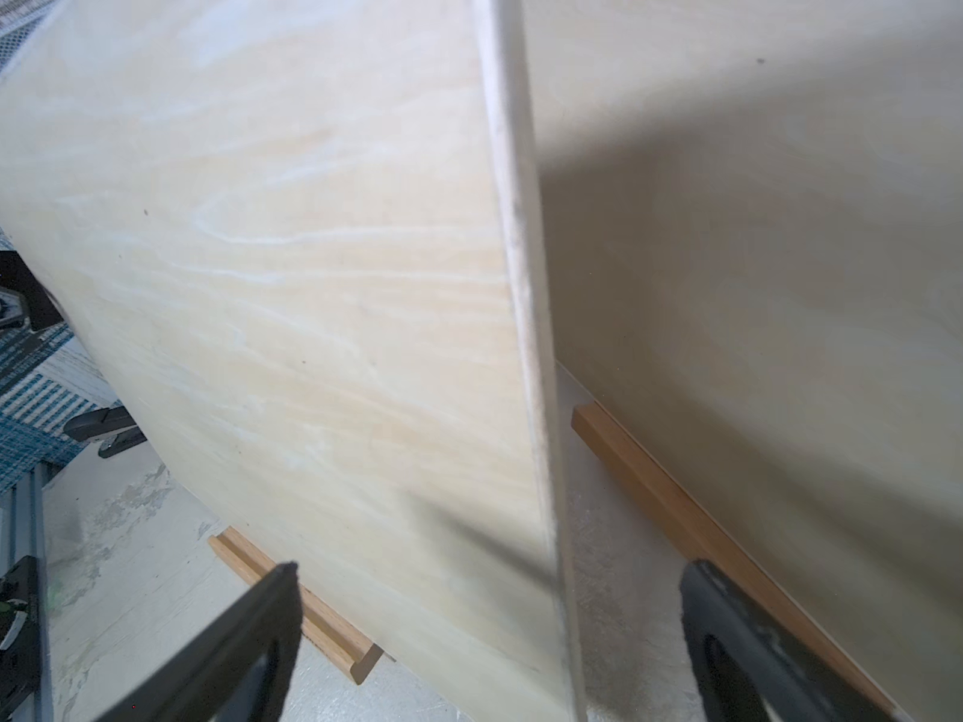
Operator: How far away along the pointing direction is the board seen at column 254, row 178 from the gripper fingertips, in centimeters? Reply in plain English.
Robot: About 3.0 cm along the axis.
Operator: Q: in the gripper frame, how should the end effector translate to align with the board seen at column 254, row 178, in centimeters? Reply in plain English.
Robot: Go 5.1 cm left and 8.1 cm up.
